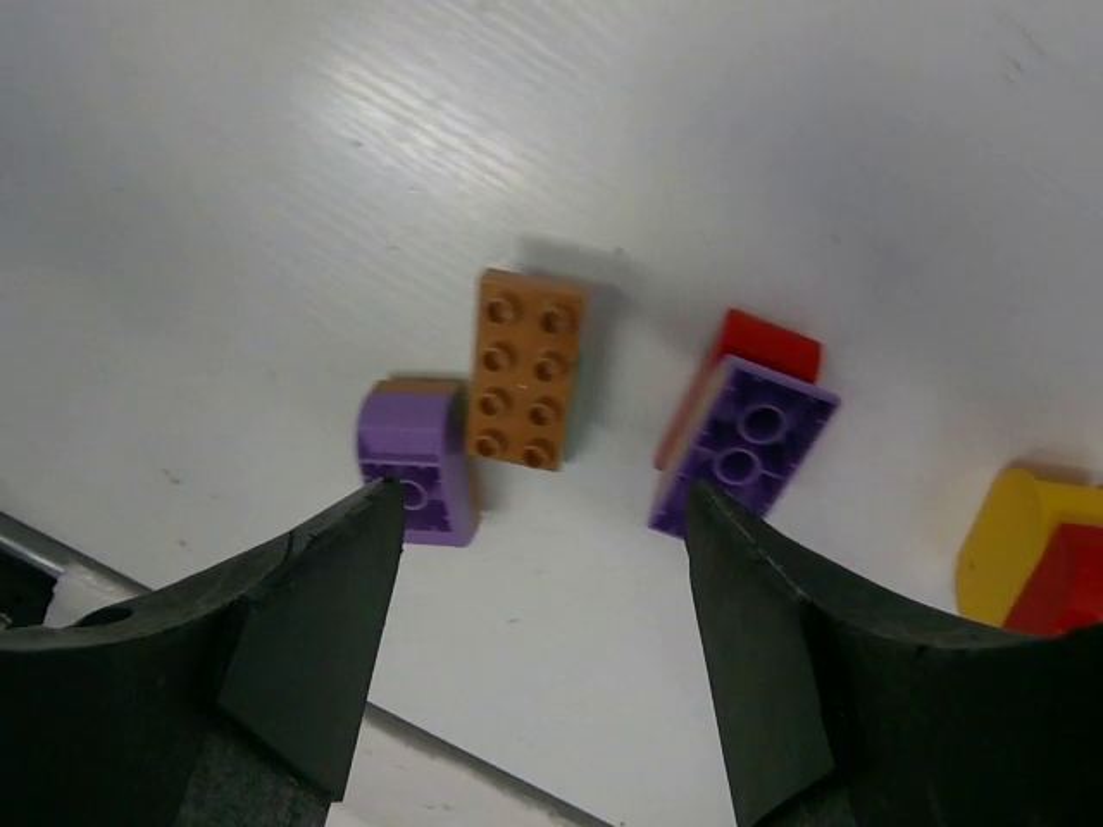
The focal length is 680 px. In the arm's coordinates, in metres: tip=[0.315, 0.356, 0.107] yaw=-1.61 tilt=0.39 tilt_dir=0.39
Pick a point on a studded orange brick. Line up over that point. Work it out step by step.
Studded orange brick: pixel (529, 317)
Where the gripper would land: (596, 333)
Gap right in the picture ≈ -0.017 m
Gap up in the picture ≈ 0.015 m
Picture right, in the arm's axes = (cos(yaw), sin(yaw)) = (cos(-1.61), sin(-1.61)) = (-0.039, -0.999)
Picture up, in the arm's axes = (-sin(yaw), cos(yaw)) = (0.999, -0.039)
Move = gap right × picture right + gap up × picture up = -0.017 × (-0.039, -0.999) + 0.015 × (0.999, -0.039) = (0.016, 0.016) m
Goal = tip + move = (0.315, 0.356) + (0.016, 0.016) = (0.331, 0.372) m
Length of the move = √(0.016² + 0.016²) = 0.023 m
Lined up before moving (within 0.02 m)? 0.023 ≥ 0.02, so no
